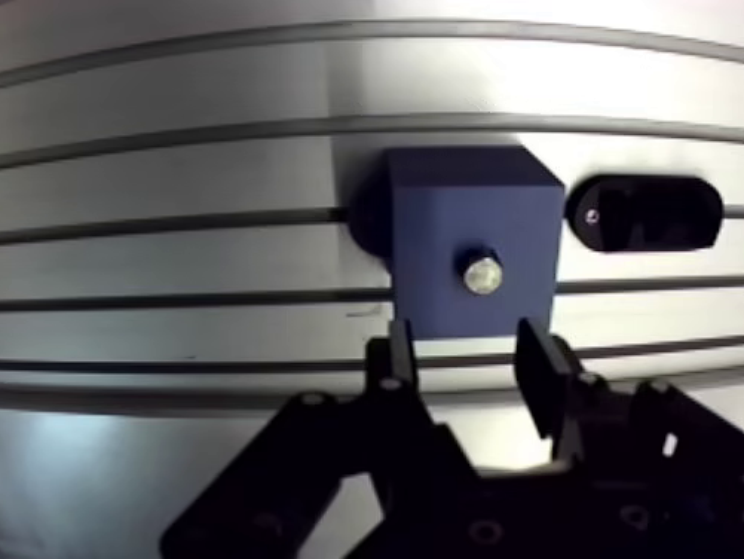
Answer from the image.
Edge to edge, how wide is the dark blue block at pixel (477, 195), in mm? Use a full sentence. A gripper closing on the dark blue block at pixel (477, 195) needs an opening of about 74mm.
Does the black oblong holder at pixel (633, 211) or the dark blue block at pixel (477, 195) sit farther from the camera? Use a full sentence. Depth comparison of the black oblong holder at pixel (633, 211) and the dark blue block at pixel (477, 195): the farther is the black oblong holder.
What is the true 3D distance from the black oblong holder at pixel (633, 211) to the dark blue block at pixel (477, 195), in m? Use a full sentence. Measured point to point, the black oblong holder at pixel (633, 211) and the dark blue block at pixel (477, 195) are 0.106m apart.
